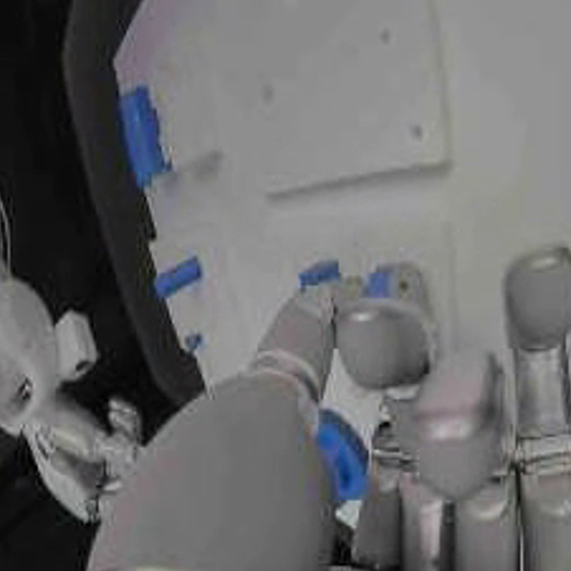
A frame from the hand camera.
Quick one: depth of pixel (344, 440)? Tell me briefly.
Somewhere near 22.7 cm.
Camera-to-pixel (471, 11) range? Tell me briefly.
10.9 cm, roughly.
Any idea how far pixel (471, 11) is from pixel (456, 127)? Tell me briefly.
Straight line: 3.9 cm.
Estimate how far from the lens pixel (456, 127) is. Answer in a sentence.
That's 12.9 cm.
